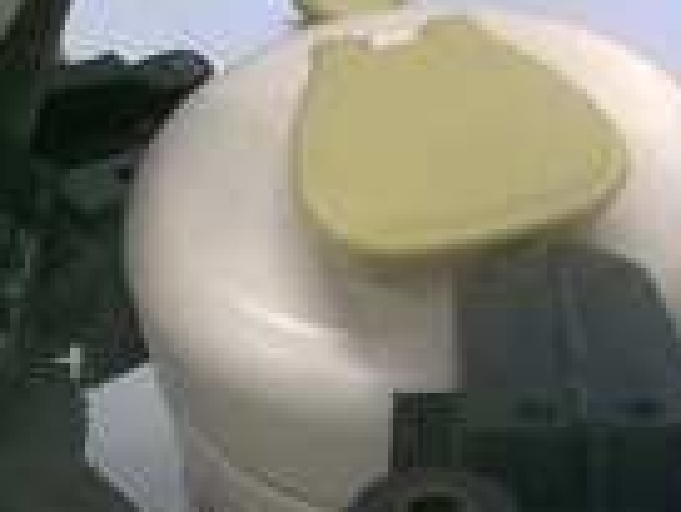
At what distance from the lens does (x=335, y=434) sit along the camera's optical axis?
0.098 m

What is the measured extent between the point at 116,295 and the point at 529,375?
99mm

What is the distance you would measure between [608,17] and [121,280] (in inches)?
9.70

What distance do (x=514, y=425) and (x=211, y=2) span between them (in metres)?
0.342

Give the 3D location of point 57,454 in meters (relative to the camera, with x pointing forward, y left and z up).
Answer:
(0.132, 0.033, -0.024)

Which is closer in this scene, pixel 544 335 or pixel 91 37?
pixel 544 335

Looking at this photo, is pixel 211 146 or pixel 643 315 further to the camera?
pixel 211 146

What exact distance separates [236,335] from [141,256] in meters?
0.024

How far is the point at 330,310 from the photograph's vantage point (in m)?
0.100

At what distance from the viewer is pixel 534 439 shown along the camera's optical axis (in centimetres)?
7.6

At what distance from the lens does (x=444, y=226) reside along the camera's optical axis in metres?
0.097

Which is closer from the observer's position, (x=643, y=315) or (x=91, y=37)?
(x=643, y=315)

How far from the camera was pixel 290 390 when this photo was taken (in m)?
0.098

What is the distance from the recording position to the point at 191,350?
0.120m

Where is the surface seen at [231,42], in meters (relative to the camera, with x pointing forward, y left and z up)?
(0.377, 0.036, 0.073)

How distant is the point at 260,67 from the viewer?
0.142 metres

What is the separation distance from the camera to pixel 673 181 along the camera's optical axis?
111 mm
